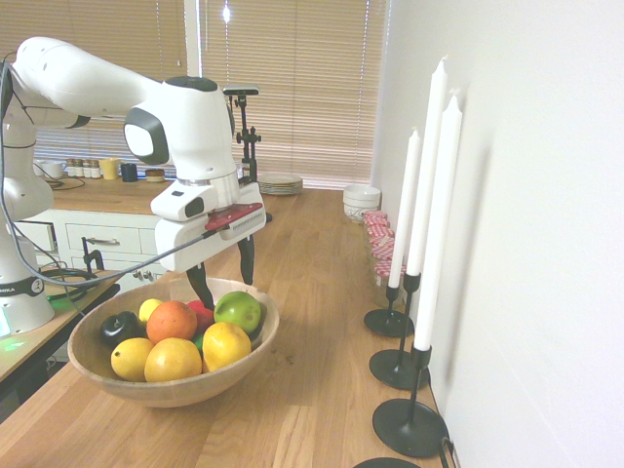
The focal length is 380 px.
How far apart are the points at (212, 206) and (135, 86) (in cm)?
31.1
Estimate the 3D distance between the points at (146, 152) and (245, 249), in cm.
21.6
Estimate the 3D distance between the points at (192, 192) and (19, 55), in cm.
44.3
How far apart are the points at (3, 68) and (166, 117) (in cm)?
41.7
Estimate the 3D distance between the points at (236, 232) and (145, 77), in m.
0.332
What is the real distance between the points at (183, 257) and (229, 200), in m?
0.105
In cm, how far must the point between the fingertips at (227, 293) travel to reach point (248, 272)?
5.0
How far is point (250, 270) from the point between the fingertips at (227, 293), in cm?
5.5
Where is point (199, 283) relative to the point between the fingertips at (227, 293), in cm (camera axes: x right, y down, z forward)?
-2.8, -2.7, -6.9
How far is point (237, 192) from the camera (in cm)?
57.4
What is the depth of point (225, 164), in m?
0.541
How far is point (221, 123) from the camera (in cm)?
51.9
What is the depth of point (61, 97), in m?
0.643
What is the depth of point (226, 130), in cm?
52.9
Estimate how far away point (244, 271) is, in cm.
67.5
